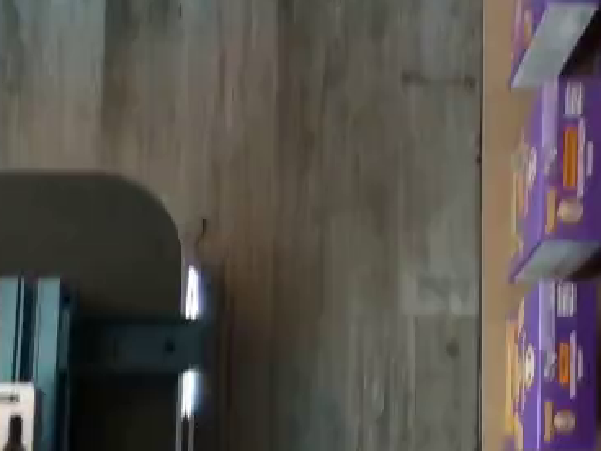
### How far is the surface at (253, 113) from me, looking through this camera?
around 1.126 meters

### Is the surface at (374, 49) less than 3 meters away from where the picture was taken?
yes

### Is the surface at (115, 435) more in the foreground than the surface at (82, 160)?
yes

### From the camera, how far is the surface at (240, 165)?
around 1.112 meters

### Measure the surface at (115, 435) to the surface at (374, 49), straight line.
around 0.585 meters

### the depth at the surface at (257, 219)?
around 1.096 meters

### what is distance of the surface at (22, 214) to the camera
around 0.758 meters

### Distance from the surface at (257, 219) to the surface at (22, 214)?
around 0.375 meters

